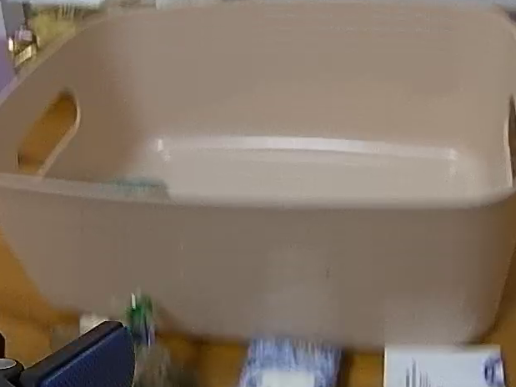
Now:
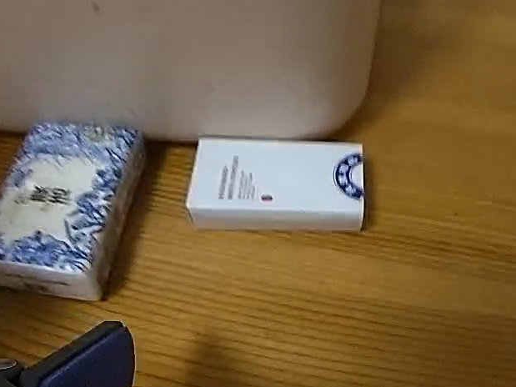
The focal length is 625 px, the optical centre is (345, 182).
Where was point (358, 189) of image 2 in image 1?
[501, 382]
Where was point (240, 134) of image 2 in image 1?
[414, 343]
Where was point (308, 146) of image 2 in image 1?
[465, 352]
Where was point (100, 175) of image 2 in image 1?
[317, 382]
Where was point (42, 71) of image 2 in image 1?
[269, 306]
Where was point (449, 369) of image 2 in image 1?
out of view
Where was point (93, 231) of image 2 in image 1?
out of view
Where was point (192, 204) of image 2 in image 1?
out of view
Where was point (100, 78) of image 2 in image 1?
[316, 313]
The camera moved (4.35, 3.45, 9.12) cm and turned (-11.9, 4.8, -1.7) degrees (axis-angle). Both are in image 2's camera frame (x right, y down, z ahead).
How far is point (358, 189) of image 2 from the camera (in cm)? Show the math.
Match in image 1: (501, 382)
Lens distortion: too large to triangulate
Estimated depth ~ 20.6 cm
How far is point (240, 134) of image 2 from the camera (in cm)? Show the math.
Match in image 1: (414, 343)
Lens distortion: small
Without the rotation = (414, 343) rotated by (11.9, -4.8, 1.7) degrees = (357, 210)
Shift in x = 357 - 240 = 117 px
Pixels from centre = 357 - 345 = 12 px
Depth = (focal length * move right - pixels from centre * move ahead) / shift = (625 * 4.35 - 12 * 9.12) / 117 = (2718.75 - 109.44) / 117 = 2609.31 / 117 = 22.3 cm
